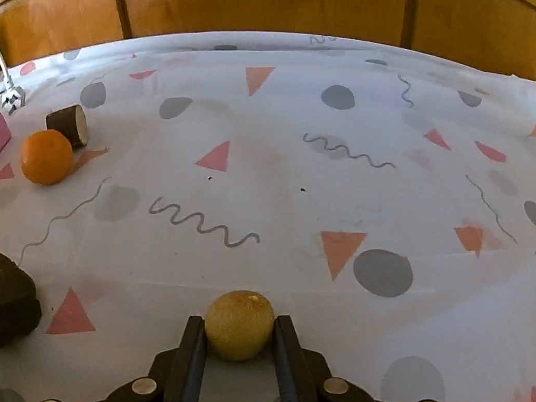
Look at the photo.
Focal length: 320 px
Does the width of the yellow fruit seen at column 239, row 325 exceed 4 cm? (yes/no)
Answer: no
What depth does the camera see the yellow fruit seen at column 239, row 325 at? Roughly is fine.
Answer: 11 cm
